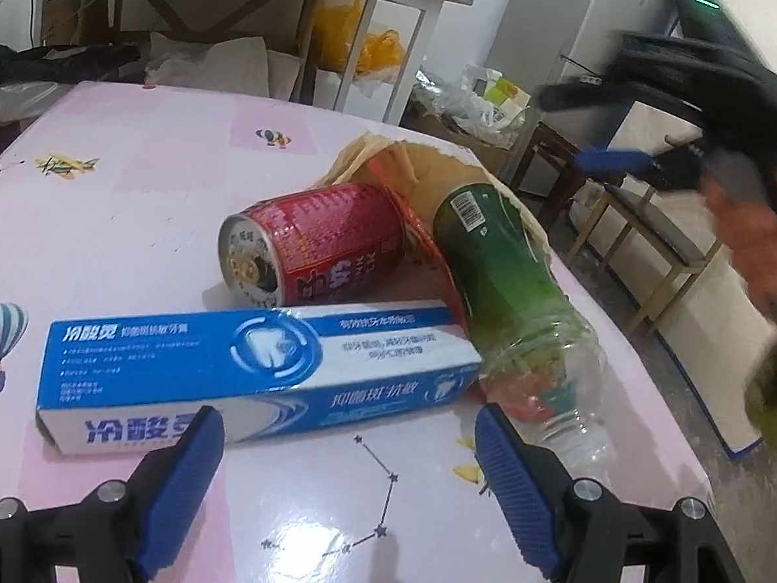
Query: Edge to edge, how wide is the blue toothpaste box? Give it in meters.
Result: 0.056
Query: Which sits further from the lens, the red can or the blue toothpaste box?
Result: red can
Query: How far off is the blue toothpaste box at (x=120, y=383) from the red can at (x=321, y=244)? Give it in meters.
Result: 0.110
